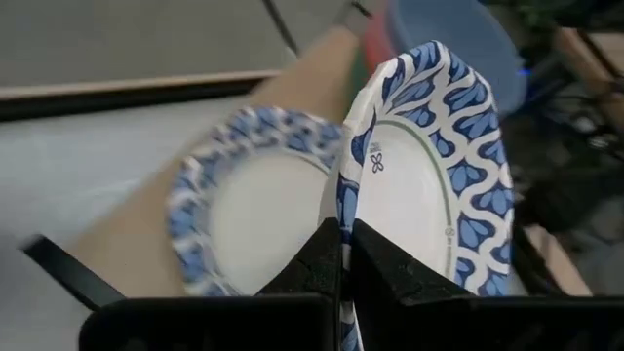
Can you tell how far pixel (x=128, y=19) is from the camera?
1: 1449 mm
2: 990 mm
3: 677 mm
-> 1
Can you tell how far pixel (x=57, y=247) is from the camera?
1: 55 mm
2: 163 mm
3: 32 mm
4: 95 mm
-> 2
Can you tell how far pixel (x=345, y=272) is from the camera?
1: 39 mm
2: 60 mm
3: 141 mm
4: 92 mm
-> 4
Can you tell how far pixel (x=274, y=123) is from the camera?
1: 184 mm
2: 261 mm
3: 130 mm
4: 92 mm
-> 2
Can you tell how far pixel (x=451, y=218) is from the camera?
1: 328 mm
2: 202 mm
3: 124 mm
4: 76 mm
-> 2
Can you tell how far pixel (x=471, y=270) is from the camera?
1: 79 mm
2: 124 mm
3: 50 mm
4: 196 mm
-> 4
how far away is pixel (x=586, y=49) from the camera in this shot
1: 1017 mm
2: 2638 mm
3: 1638 mm
4: 631 mm
-> 3
